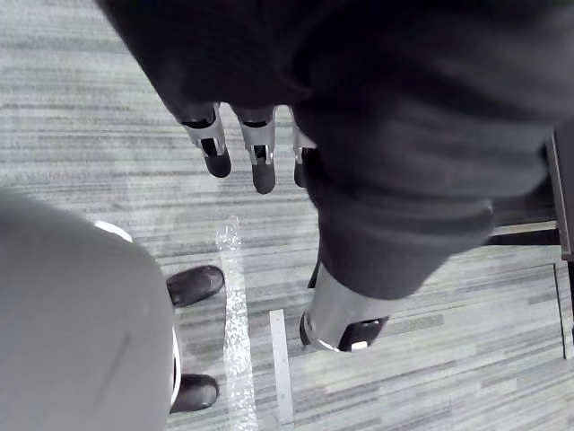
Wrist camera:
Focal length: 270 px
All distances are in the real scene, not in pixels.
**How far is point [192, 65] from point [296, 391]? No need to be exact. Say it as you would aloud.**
twenty-eight inches

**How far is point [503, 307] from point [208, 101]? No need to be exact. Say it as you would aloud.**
forty-one inches

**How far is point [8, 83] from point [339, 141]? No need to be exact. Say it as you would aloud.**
thirty inches

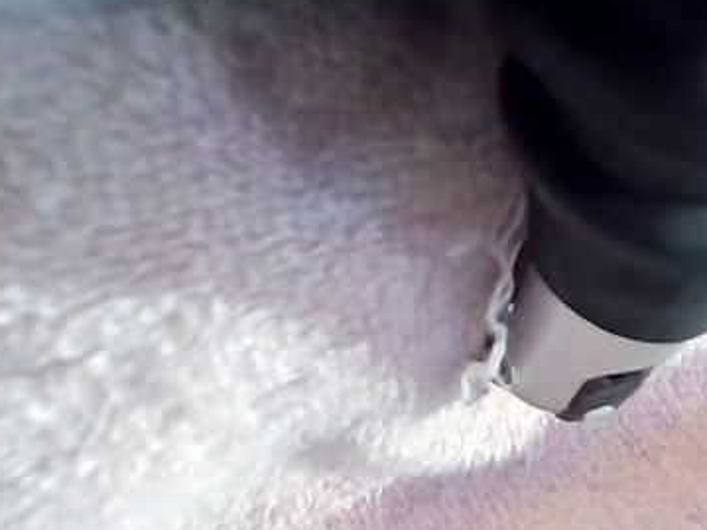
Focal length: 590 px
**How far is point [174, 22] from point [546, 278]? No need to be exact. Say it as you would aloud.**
four inches

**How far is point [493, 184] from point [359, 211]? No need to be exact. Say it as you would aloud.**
one inch

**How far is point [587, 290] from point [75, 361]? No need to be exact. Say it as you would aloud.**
three inches

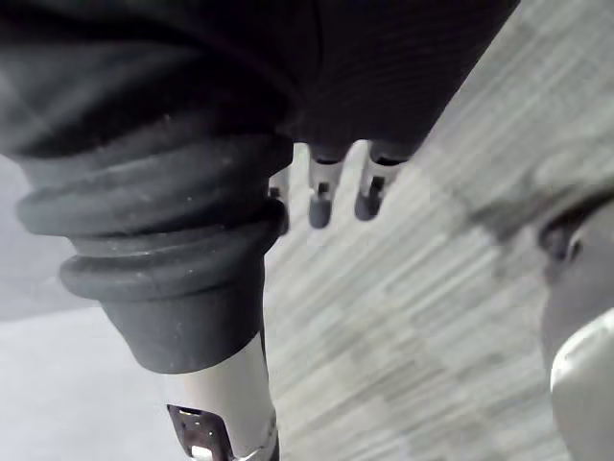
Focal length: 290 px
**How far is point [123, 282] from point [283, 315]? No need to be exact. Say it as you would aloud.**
twenty-nine inches

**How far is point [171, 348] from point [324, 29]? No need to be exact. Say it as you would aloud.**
three inches

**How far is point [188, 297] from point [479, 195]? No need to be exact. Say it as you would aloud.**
twenty-four inches

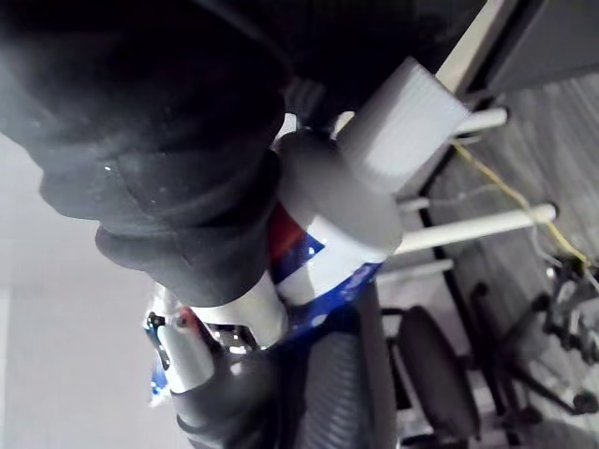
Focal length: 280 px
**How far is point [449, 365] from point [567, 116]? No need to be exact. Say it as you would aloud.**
thirty-two inches

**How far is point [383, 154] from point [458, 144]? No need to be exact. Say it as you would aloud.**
fifty-four inches

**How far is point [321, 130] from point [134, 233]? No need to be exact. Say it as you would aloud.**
four inches

